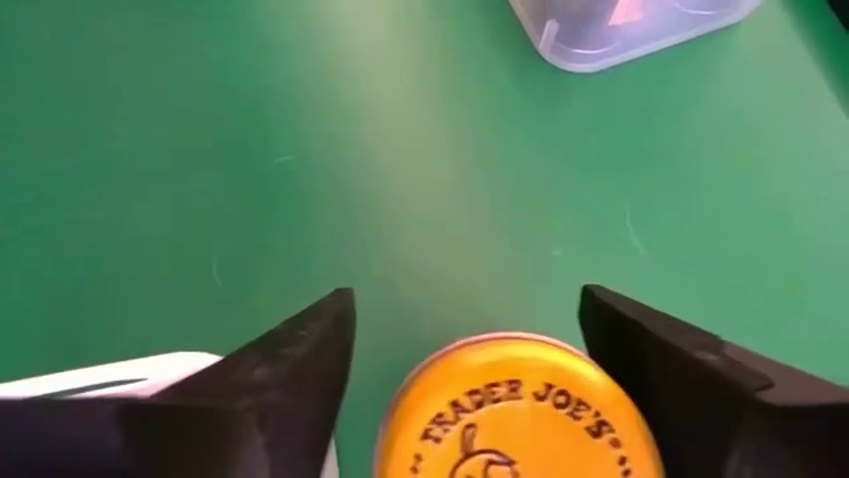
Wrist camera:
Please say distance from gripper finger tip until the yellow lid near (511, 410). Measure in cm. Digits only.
4.0
